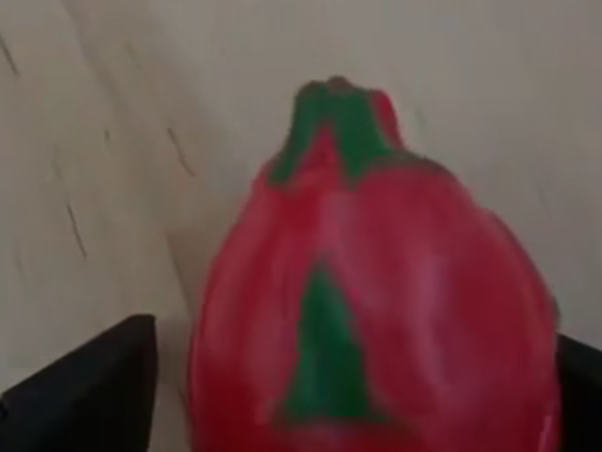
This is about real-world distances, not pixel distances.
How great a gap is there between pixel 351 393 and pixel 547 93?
73 mm

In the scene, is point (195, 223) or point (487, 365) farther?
point (195, 223)

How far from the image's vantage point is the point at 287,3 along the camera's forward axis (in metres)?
0.12

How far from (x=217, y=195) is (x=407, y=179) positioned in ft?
0.15

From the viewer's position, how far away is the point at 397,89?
11.7cm

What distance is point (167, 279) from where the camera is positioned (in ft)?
0.37

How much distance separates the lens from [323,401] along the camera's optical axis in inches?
2.80

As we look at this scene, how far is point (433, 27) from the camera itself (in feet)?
0.39

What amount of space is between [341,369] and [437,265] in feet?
0.05

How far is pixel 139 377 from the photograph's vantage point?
0.303 feet

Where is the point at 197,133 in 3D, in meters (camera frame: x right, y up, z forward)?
(-0.019, 0.017, 0.116)

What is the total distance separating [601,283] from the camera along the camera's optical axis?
11.2cm

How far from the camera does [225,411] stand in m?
0.08

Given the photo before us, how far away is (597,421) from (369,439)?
0.03m

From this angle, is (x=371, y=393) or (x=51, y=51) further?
(x=51, y=51)

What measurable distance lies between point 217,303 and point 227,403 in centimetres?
1.3

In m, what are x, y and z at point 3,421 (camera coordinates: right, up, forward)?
(-0.032, -0.021, 0.067)

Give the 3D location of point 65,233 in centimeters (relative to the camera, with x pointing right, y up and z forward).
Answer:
(-4.2, -0.1, 11.3)

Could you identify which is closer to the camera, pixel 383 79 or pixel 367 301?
pixel 367 301

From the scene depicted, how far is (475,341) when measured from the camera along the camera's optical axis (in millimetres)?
73
